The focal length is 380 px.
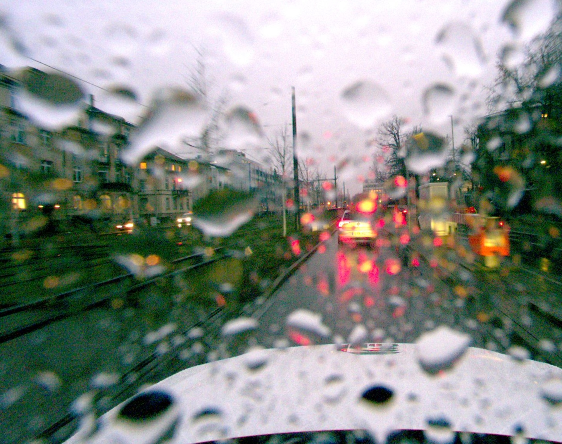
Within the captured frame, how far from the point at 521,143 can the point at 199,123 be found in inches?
305

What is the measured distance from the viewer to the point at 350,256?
46.6 feet

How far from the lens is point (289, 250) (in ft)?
42.3

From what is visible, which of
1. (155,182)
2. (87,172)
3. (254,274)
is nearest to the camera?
(254,274)

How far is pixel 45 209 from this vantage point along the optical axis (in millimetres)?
52477

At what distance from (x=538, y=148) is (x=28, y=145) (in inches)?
2211

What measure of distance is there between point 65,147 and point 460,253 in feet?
185

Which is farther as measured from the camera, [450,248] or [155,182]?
[155,182]

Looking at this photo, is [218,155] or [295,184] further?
[295,184]

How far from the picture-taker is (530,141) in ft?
11.3

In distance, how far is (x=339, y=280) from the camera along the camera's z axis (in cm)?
1416

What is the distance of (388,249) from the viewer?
13993 millimetres

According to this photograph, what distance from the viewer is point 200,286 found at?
4970mm

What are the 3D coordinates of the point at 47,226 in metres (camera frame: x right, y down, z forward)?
(-25.36, 0.28, 49.58)

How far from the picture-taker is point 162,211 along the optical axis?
256 ft

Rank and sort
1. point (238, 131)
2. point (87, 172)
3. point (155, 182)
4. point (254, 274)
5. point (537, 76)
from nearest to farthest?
1. point (537, 76)
2. point (254, 274)
3. point (238, 131)
4. point (87, 172)
5. point (155, 182)

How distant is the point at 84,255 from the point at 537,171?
6.75 meters

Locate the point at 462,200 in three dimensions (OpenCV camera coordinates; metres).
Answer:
(4.95, -0.56, 9.44)

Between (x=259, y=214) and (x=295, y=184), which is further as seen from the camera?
(x=259, y=214)

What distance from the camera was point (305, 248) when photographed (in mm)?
13205

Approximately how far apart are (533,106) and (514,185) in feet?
2.93

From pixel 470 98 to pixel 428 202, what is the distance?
847cm

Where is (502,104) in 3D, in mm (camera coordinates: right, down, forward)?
(2605, -1357, 3923)
